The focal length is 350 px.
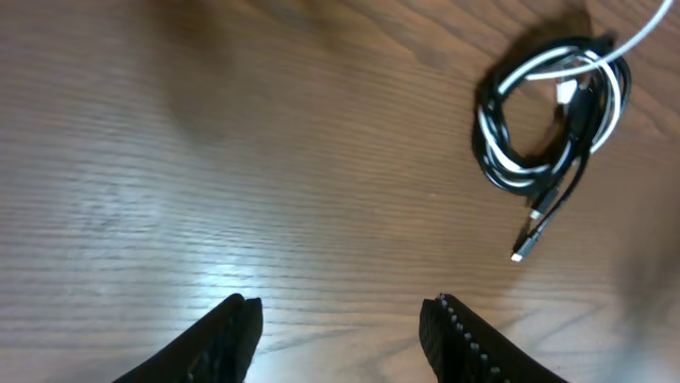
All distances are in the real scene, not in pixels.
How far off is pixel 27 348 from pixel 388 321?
209 millimetres

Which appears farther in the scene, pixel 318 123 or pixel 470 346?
pixel 318 123

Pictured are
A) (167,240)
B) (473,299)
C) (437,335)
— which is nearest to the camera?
(437,335)

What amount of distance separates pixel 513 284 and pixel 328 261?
0.593ft

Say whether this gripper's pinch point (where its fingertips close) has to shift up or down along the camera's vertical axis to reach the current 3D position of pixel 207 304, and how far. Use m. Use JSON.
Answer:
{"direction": "down", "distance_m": 0.031}

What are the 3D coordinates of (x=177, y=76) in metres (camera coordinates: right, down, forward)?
(-0.075, -0.053, 0.156)

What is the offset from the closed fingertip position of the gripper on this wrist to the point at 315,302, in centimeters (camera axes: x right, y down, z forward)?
(-1.7, 3.8, 12.9)

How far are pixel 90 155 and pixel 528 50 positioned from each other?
257 mm

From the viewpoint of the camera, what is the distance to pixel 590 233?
0.318 meters

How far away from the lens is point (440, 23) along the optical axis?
19.5cm

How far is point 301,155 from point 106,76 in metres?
0.094

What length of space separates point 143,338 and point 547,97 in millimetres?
301

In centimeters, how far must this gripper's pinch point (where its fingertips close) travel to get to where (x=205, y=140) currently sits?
11.5

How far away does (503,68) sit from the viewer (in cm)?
21.2

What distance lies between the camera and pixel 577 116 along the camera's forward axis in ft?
0.790

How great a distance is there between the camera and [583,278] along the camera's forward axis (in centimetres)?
33.9

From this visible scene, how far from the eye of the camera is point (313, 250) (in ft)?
0.694

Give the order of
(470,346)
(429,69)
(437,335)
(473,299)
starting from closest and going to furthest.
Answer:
(470,346) < (437,335) < (429,69) < (473,299)

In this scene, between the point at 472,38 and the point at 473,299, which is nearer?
the point at 472,38

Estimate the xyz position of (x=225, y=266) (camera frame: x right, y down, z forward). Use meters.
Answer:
(-0.066, 0.042, 0.193)

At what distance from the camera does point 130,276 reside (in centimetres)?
17.5

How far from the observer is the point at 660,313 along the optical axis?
43.4 centimetres

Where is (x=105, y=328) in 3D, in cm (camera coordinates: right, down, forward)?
(-12.4, 7.1, 17.9)

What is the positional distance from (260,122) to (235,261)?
0.079 m

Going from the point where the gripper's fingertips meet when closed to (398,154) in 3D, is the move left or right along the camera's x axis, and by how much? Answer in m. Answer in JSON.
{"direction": "right", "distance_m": 0.036}

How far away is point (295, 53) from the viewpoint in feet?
0.563

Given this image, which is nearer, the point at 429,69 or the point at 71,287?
the point at 71,287
